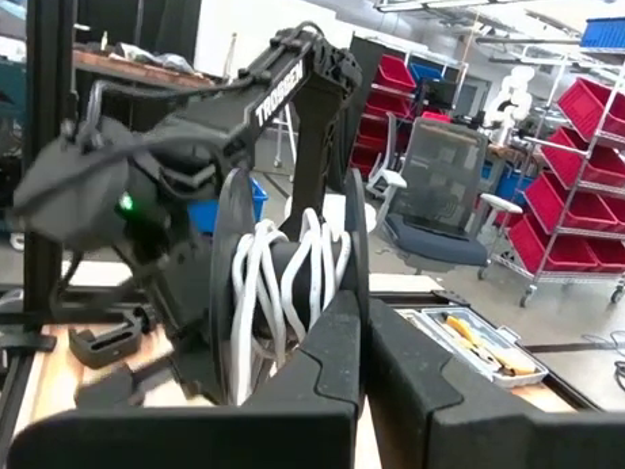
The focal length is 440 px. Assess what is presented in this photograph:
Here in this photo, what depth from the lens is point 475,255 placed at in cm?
224.2

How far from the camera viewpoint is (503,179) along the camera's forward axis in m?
3.51

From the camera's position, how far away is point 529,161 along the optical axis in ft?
11.11

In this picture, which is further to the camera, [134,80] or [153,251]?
[134,80]

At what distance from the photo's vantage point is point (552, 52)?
205.26 inches

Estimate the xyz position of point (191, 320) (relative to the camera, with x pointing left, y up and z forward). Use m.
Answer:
(0.078, -0.055, 0.283)

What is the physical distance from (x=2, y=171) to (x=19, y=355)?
7.811ft

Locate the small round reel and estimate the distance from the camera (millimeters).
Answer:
(290, 285), 116 millimeters

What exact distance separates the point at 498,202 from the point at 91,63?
2.14 meters

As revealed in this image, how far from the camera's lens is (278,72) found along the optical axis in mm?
420

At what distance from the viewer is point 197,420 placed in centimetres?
3.4

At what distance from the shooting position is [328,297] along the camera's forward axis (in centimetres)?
11.2

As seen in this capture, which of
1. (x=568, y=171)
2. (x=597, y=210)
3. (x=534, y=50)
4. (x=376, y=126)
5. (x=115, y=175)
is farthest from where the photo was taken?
(x=534, y=50)

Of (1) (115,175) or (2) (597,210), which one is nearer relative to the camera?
(1) (115,175)

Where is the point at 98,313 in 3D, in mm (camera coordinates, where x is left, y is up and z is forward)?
(285, -106, 583)

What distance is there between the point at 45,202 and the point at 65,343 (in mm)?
369

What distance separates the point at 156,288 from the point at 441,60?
5.67 m

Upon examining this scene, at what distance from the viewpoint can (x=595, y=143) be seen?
2.80 m
